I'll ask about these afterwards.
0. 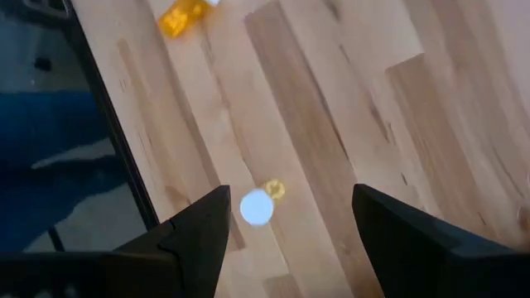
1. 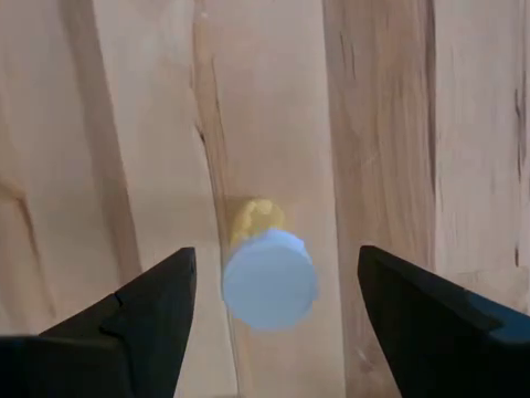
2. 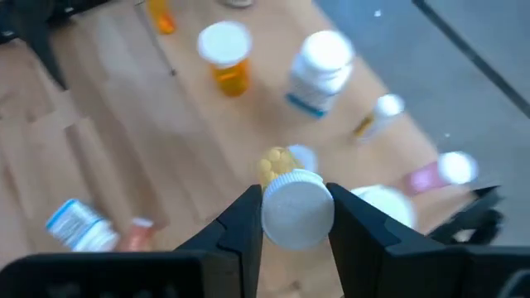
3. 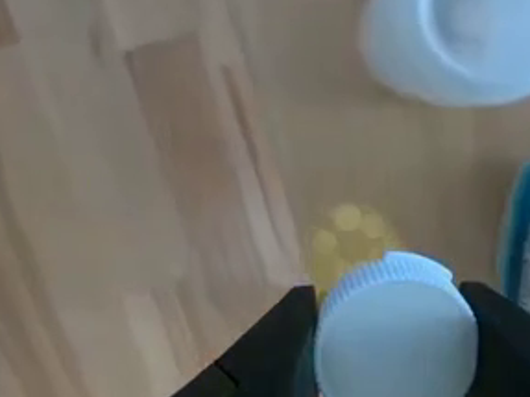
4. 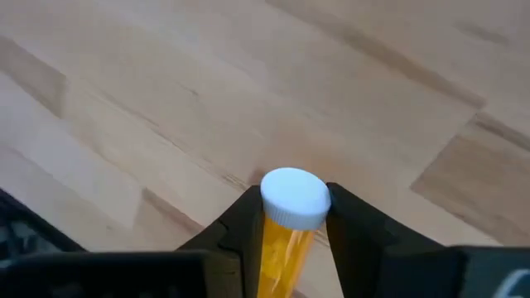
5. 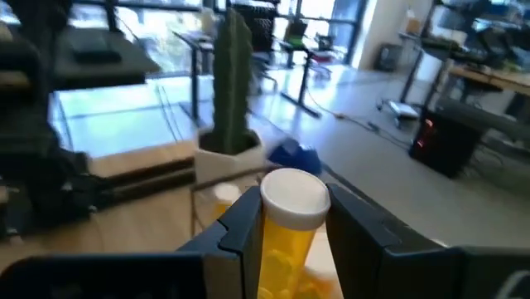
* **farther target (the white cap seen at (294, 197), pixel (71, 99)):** Pixel (71, 99)
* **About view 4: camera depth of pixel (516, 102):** 9.5 cm
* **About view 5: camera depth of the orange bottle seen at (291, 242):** 9.3 cm
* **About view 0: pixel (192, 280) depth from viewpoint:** 6.6 cm
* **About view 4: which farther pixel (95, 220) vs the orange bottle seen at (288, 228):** Pixel (95, 220)
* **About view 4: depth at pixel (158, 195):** 16.9 cm
